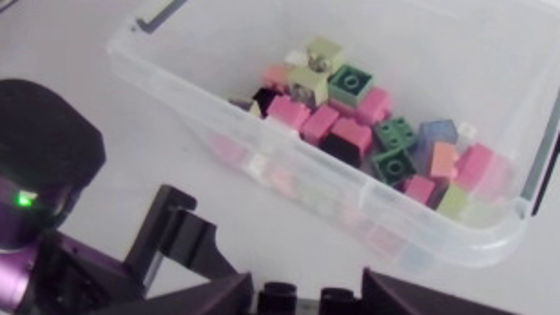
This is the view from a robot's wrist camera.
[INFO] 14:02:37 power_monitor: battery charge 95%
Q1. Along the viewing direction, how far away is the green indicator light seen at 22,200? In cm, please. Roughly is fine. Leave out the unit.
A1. 14

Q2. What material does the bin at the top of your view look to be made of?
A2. Clear plastic

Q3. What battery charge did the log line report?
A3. 95%

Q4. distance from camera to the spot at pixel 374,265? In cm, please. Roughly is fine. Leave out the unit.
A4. 33

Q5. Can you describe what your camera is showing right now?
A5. A see-through plastic bin holding a pile of toy building bricks in pink, green, black and other colours sits on a pale surface. In front of it, along the left and bottom of the view, are dark robotic parts, with some purple and a small glowing green light at the left.

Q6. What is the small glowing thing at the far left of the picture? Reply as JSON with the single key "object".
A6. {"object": "green light"}

